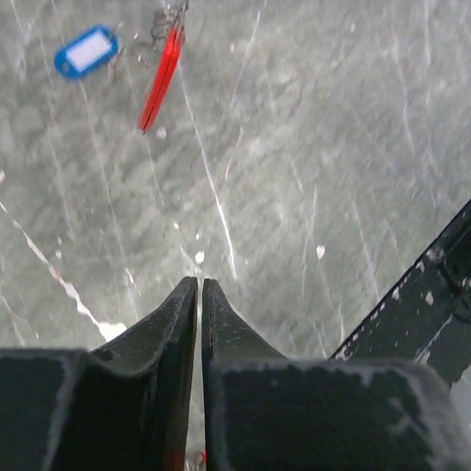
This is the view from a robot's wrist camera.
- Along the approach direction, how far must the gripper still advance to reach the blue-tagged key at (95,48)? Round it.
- The blue-tagged key at (95,48) is 18 cm ahead.
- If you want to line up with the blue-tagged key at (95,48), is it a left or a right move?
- Left, no doubt.
